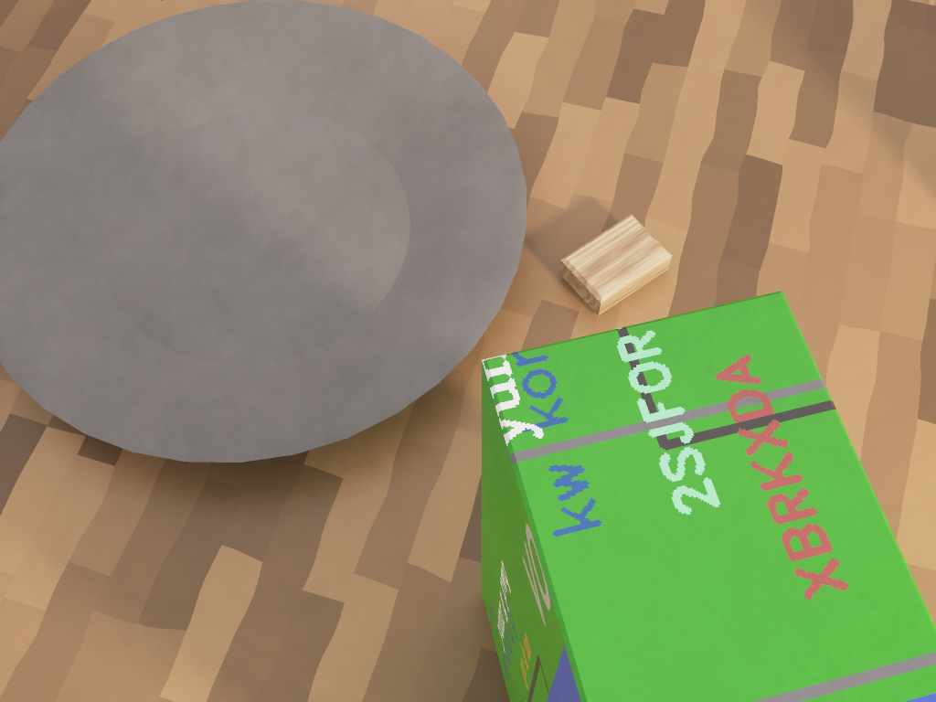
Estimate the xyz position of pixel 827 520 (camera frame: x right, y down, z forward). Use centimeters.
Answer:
(6.2, 2.9, 18.3)

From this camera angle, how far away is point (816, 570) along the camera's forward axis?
0.179m

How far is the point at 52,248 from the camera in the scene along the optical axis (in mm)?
395

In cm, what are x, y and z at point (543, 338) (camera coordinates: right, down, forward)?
(2.7, -0.4, 38.7)

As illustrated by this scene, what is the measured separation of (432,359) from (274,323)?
6.4 cm

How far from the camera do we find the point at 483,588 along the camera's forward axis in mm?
331

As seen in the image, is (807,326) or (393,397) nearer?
(393,397)

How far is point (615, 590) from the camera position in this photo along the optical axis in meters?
0.178

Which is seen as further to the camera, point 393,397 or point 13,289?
point 13,289

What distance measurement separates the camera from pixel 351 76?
431 millimetres

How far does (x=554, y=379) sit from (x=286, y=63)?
0.928 feet

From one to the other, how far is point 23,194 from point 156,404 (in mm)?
106

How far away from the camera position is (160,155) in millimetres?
422

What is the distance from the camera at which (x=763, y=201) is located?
16.29 inches

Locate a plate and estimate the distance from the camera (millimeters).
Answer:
(252, 230), 405 millimeters

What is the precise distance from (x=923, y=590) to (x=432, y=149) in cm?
23.4

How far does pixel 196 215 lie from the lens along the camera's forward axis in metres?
0.409

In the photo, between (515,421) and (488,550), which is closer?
(515,421)
